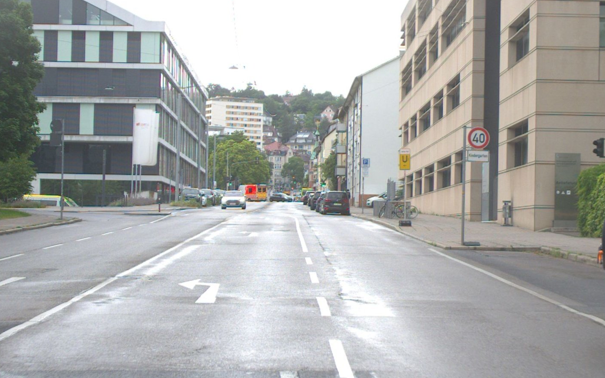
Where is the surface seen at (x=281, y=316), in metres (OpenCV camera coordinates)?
(-0.25, 1.49, 17.22)

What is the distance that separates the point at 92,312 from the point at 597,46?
3957cm

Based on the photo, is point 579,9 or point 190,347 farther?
point 579,9

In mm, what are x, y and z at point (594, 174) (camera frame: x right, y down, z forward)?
(9403, -477, 47312)

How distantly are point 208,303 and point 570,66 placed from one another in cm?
3709

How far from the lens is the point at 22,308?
17870 mm

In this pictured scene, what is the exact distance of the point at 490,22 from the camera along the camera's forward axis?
7326 cm

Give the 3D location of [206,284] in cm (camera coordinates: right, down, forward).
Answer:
(-148, 147, 2260)

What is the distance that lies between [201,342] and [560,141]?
41365mm

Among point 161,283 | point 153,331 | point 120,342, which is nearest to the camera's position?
point 120,342

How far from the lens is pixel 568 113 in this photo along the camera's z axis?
5401 cm

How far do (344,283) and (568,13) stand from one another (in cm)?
3313

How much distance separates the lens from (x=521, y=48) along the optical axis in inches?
2413

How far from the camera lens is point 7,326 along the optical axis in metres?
15.4

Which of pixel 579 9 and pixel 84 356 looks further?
pixel 579 9

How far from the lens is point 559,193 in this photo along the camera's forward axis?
53.9 metres

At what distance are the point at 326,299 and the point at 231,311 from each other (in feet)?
8.03

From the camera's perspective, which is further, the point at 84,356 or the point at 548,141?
the point at 548,141

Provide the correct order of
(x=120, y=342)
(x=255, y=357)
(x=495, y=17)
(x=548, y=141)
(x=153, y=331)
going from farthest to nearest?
(x=495, y=17), (x=548, y=141), (x=153, y=331), (x=120, y=342), (x=255, y=357)

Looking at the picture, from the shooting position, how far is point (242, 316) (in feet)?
56.2

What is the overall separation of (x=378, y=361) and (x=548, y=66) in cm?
4243

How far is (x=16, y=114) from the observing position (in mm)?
73512

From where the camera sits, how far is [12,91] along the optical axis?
72796mm
